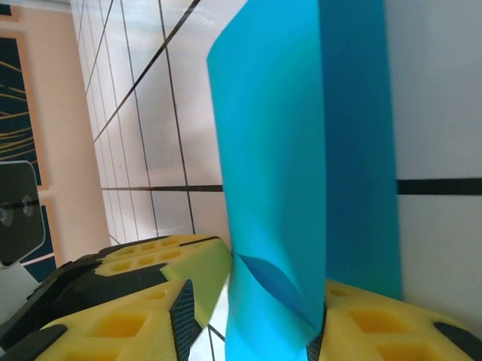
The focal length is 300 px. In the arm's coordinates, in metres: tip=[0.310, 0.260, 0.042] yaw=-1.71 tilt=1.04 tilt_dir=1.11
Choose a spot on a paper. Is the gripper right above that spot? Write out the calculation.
Paper: pixel (286, 150)
Spot straight below the gripper: (318, 267)
Offset right in the image ~ -0.013 m
Offset up in the image ~ 0.043 m
Image right, in the arm's axes = (cos(yaw), sin(yaw)) = (cos(-1.71), sin(-1.71)) = (-0.139, -0.990)
Image up, in the arm's axes = (-sin(yaw), cos(yaw)) = (0.990, -0.139)
Move = offset right * image right + offset up * image up = -0.013 * (-0.139, -0.990) + 0.043 * (0.990, -0.139) = (0.044, 0.007) m
Goal = tip + move = (0.310, 0.260) + (0.044, 0.007) = (0.354, 0.267) m
Distance to move = sqrt(0.044**2 + 0.007**2) = 0.045 m
Lined up (within 0.02 m)? 0.045 >= 0.02, so no
